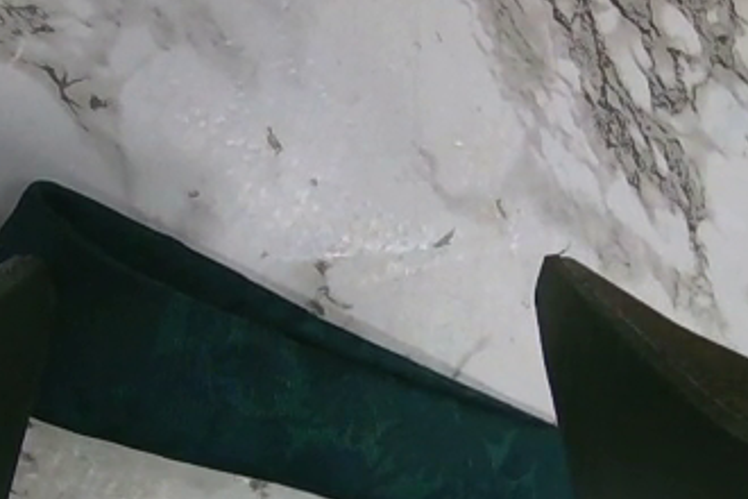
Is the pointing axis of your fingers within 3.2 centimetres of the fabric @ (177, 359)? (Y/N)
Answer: N
